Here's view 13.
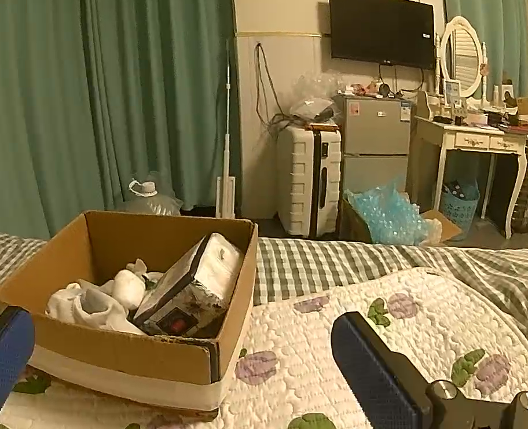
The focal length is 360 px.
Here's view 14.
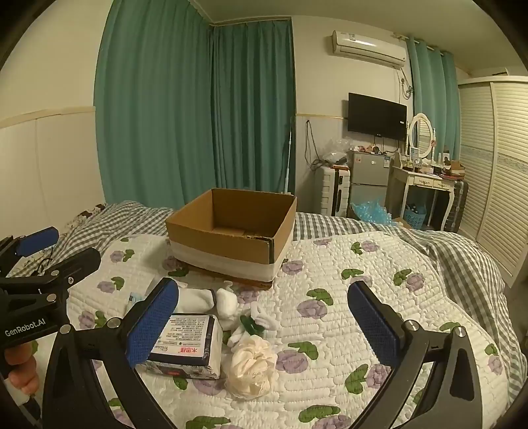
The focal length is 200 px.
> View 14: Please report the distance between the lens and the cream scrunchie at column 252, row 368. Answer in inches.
7.2 inches.
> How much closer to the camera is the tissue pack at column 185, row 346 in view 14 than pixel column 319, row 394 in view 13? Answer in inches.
4.6 inches.
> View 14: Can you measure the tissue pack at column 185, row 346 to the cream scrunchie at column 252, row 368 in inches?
3.3 inches.
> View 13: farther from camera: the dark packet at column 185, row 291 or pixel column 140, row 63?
Pixel column 140, row 63.
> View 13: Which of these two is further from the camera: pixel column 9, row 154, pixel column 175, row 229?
Pixel column 9, row 154.
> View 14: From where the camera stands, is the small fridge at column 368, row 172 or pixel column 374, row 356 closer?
Pixel column 374, row 356.
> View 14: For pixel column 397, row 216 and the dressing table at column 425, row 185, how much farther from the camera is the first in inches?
11.3 inches.
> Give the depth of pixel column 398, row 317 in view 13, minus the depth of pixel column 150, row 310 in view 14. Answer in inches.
13.0 inches.
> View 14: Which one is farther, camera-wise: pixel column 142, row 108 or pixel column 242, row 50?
Pixel column 242, row 50.
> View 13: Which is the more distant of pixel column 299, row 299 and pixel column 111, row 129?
Pixel column 111, row 129.
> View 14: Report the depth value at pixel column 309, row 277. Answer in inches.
14.9 inches.
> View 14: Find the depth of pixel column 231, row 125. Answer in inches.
82.2 inches.
